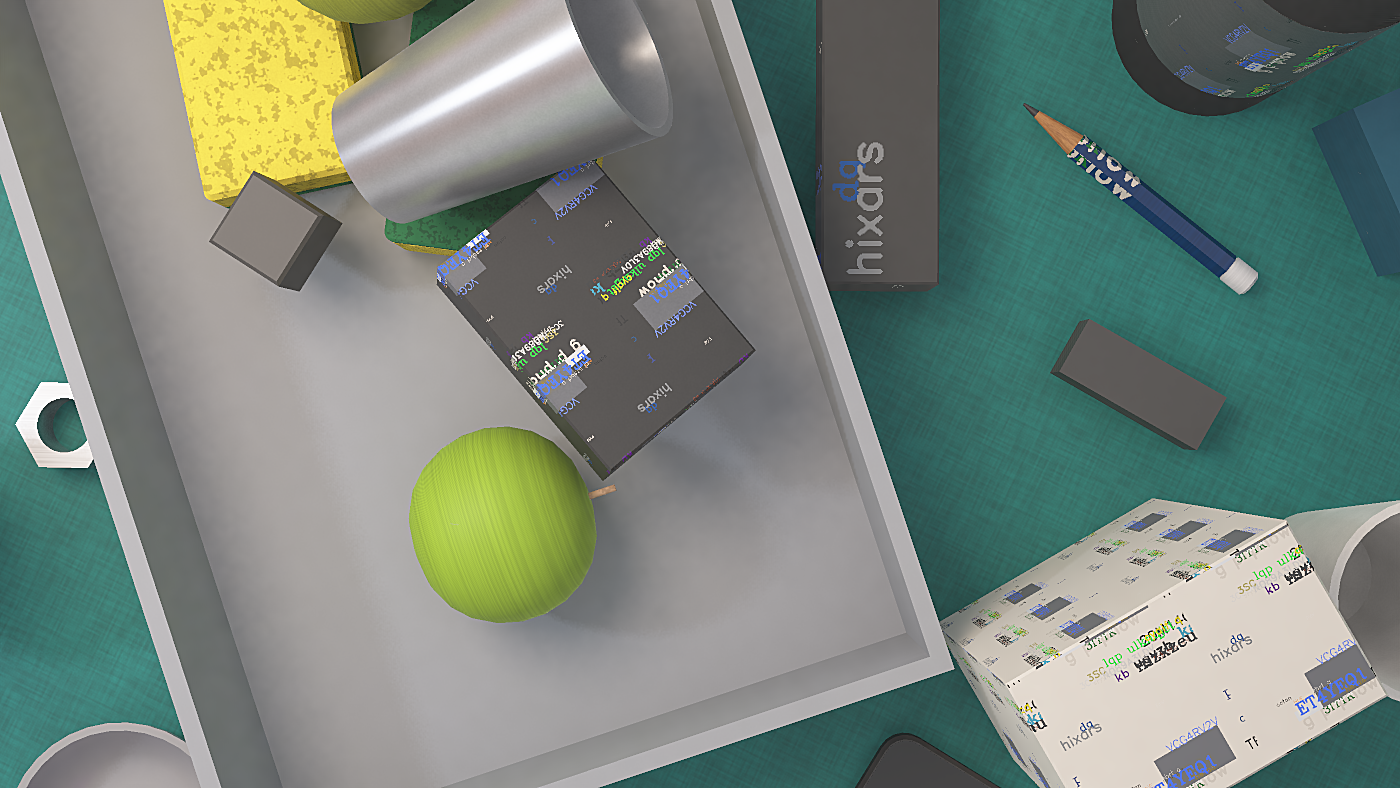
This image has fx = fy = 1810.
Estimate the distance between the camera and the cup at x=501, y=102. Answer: Approx. 0.588 meters
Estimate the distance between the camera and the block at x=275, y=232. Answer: Approx. 0.642 meters
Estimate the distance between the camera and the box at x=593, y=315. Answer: Approx. 0.626 meters
